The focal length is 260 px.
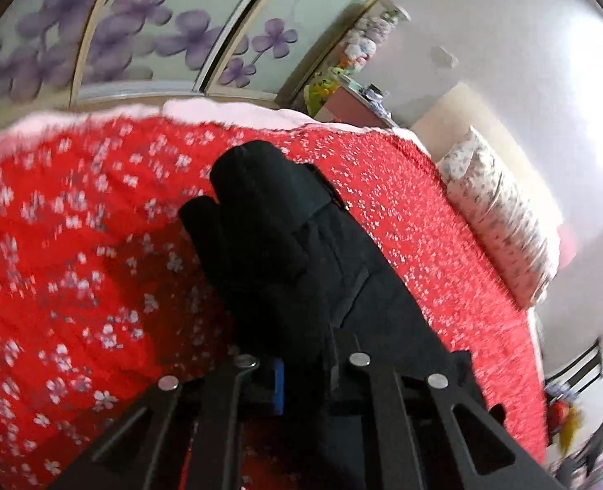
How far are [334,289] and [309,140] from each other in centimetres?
28.8

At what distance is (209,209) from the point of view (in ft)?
0.418

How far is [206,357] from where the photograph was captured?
11.4 cm

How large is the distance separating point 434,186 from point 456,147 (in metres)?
0.596

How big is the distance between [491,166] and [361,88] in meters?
0.966

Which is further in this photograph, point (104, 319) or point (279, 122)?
point (279, 122)

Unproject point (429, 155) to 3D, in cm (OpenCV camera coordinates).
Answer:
(75.0, -53.1, 129.2)

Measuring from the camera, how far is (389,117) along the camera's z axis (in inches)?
50.71

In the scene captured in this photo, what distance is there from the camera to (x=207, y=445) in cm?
4.3

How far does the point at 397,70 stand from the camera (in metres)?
1.356

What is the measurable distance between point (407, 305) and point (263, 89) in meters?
1.786

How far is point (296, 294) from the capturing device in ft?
0.361

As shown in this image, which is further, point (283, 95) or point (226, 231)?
point (283, 95)

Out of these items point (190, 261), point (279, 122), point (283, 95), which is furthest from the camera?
point (283, 95)

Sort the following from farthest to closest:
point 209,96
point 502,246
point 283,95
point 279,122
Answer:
1. point 283,95
2. point 209,96
3. point 502,246
4. point 279,122

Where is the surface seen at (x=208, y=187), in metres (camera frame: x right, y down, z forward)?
(-0.073, -0.045, 0.185)

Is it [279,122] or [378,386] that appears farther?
[279,122]

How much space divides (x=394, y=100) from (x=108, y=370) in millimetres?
1868

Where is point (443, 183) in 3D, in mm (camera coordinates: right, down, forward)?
(668, -292, 1035)

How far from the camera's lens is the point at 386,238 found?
350 millimetres

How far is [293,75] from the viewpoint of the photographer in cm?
155.9

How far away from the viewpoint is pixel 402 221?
429mm

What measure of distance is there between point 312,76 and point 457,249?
5.218 feet
